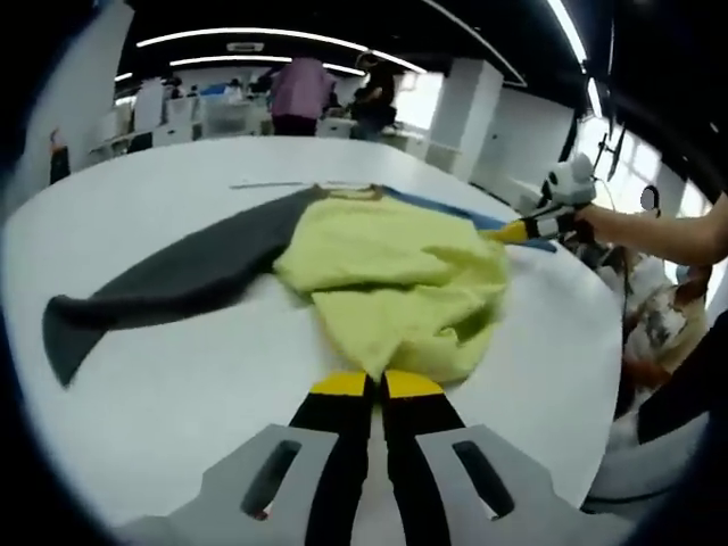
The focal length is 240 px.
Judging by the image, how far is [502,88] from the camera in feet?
10.996

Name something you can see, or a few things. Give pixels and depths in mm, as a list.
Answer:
- white table (206, 388): 110 mm

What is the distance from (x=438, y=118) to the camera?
384.5cm

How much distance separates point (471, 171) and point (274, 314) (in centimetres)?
475.1

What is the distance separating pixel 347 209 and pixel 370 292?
6.47 inches

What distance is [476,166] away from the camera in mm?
4428

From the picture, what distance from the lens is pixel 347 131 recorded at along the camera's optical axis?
226.8 centimetres

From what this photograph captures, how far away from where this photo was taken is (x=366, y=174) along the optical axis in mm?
535

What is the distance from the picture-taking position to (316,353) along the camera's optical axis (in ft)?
0.510

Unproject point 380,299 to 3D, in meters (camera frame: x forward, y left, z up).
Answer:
(0.191, -0.005, -0.025)

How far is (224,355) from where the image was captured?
0.133 metres

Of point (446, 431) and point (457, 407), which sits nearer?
point (446, 431)

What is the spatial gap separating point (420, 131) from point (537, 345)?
204.27 inches

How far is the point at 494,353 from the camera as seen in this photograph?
0.603 ft

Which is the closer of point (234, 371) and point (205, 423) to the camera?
point (205, 423)

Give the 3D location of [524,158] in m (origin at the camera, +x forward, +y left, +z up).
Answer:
(3.546, -2.828, 2.057)

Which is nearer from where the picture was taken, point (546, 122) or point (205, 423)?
point (205, 423)

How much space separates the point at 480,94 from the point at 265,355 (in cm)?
468.7
